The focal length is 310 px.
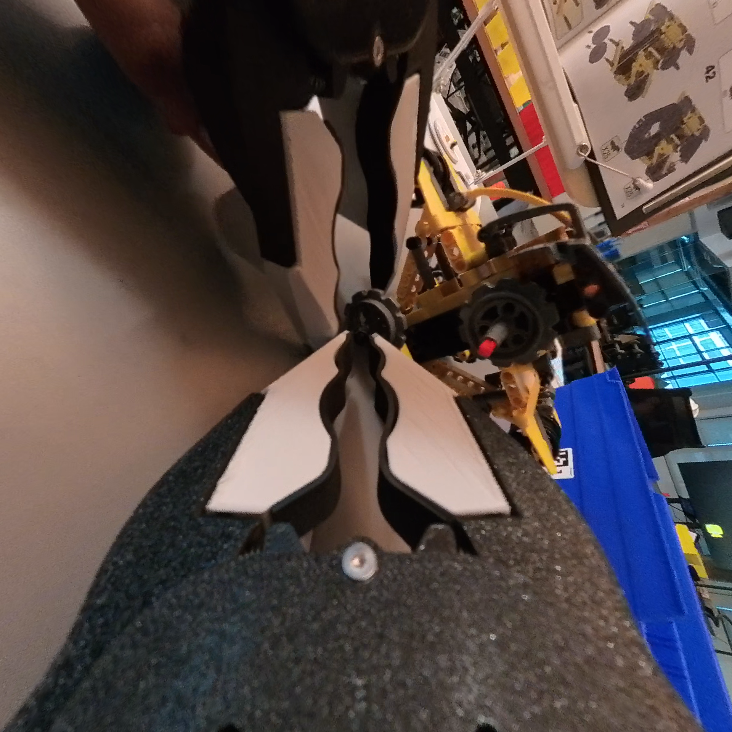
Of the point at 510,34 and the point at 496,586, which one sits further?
the point at 510,34

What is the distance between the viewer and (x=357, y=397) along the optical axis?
0.585ft

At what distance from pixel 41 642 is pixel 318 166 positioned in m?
0.14

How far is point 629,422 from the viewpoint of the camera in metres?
0.32

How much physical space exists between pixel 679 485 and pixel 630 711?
7.10 meters

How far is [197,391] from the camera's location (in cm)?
11.5

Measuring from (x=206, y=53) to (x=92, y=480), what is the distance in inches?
4.37

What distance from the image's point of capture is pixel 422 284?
6.99 inches

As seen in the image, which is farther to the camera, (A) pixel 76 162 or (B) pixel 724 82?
(B) pixel 724 82

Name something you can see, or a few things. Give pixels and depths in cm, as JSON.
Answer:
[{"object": "picture board", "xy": [653, 79], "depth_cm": 29.0}, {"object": "blue bin", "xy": [633, 515], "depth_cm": 25.0}]

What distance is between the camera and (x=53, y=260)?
9.5cm

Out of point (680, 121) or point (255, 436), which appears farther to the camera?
point (680, 121)

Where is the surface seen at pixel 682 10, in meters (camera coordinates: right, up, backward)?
(0.275, 0.309, -0.267)

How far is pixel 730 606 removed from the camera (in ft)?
14.20

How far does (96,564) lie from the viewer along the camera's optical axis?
8.4 centimetres

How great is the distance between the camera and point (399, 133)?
0.398 feet

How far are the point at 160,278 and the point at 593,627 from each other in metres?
0.15

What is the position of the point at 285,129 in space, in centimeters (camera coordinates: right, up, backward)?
(-2.1, 6.1, -7.9)
